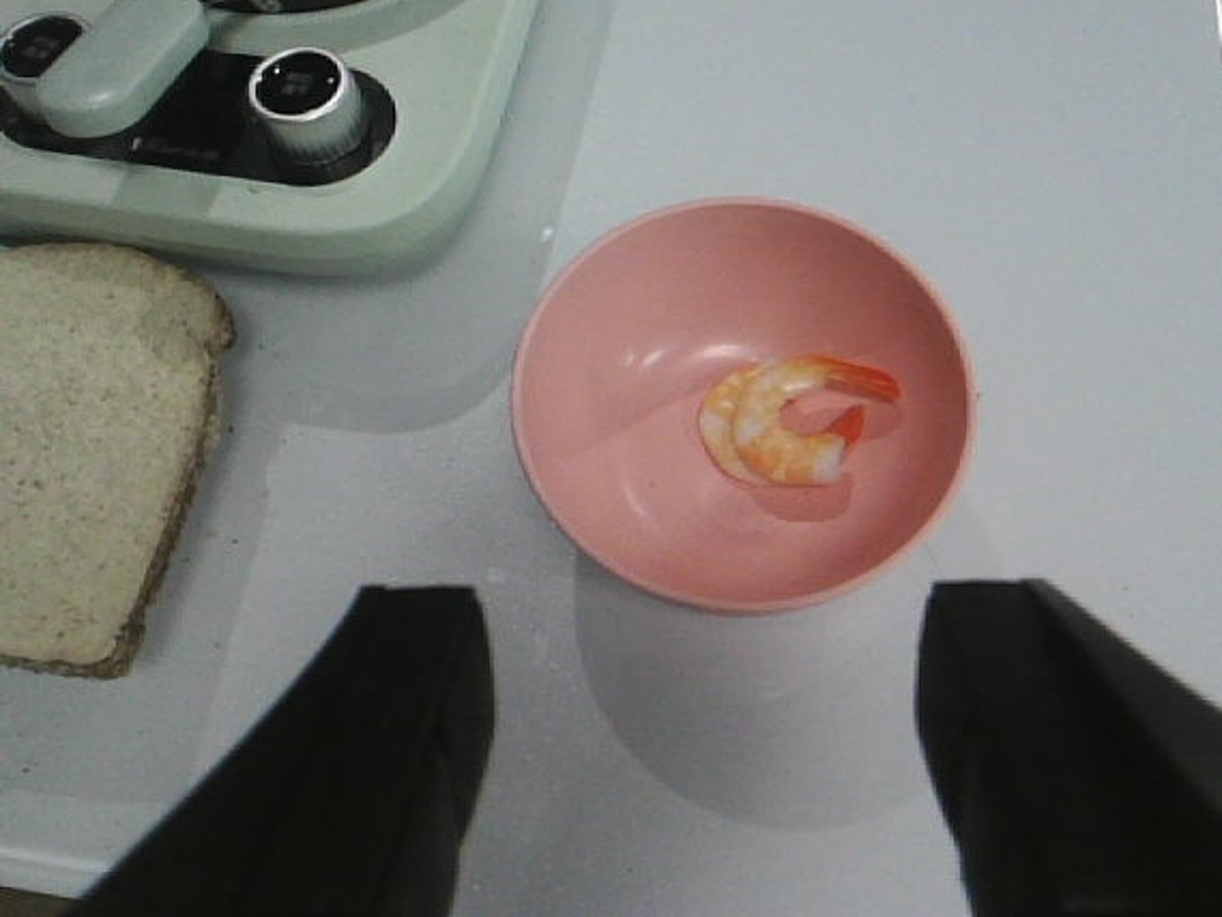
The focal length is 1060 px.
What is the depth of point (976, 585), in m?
0.106
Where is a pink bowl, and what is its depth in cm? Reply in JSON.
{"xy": [703, 288], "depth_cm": 35.2}
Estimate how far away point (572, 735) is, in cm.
31.9
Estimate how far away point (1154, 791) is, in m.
0.079
